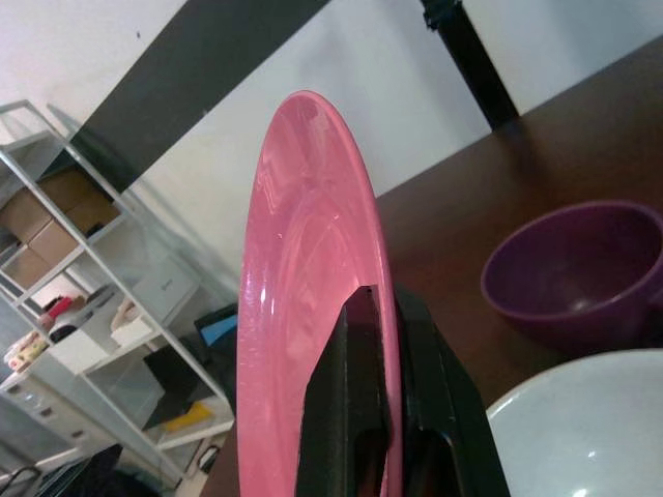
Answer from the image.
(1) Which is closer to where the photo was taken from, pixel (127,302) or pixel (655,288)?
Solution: pixel (655,288)
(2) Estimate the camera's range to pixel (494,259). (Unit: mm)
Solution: 267
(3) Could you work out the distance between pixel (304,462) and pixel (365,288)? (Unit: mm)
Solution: 42
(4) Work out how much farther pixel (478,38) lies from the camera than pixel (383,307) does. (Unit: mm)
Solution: 567
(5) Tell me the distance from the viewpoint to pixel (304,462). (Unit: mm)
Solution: 63
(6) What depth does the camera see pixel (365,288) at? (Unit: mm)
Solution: 97
